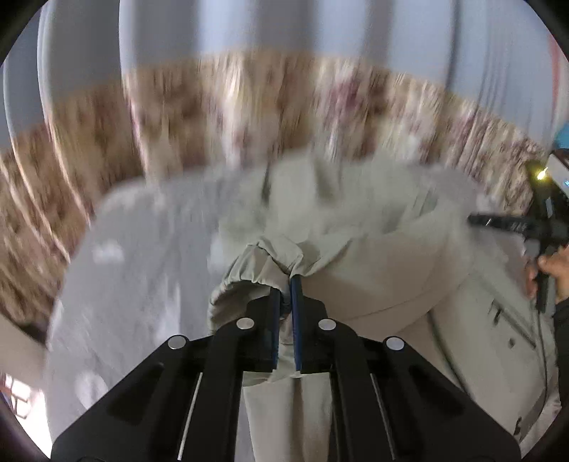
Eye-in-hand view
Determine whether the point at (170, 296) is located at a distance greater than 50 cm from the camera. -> no
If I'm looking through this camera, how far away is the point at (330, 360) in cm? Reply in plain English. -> Its depth is about 6.3 cm.
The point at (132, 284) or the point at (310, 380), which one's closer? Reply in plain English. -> The point at (310, 380), I think.
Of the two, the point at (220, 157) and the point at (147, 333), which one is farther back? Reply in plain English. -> The point at (220, 157) is the farther one.
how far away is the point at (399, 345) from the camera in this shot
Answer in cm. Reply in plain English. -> It's 6.1 cm away.
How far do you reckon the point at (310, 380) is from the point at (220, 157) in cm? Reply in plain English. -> That's roughly 47.0 cm.
